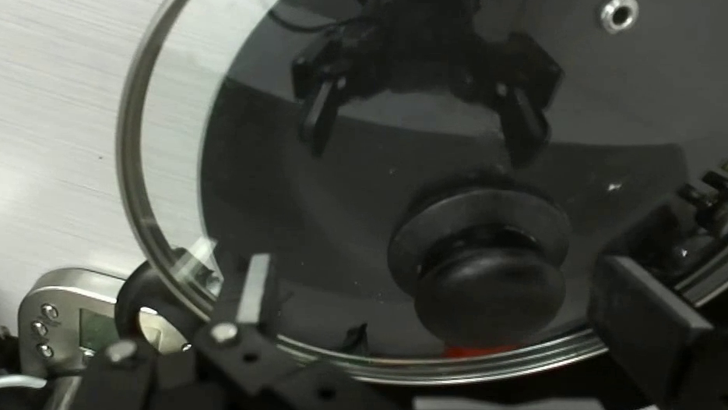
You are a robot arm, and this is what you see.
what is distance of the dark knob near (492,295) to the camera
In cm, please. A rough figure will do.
17 centimeters.

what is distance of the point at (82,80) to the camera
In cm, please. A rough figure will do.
33 centimeters.

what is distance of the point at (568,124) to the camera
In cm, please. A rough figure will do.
19 centimeters.

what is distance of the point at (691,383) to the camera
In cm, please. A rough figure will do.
10 centimeters.

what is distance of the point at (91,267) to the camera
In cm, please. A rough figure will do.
42 centimeters.

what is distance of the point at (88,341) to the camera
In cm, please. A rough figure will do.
43 centimeters.

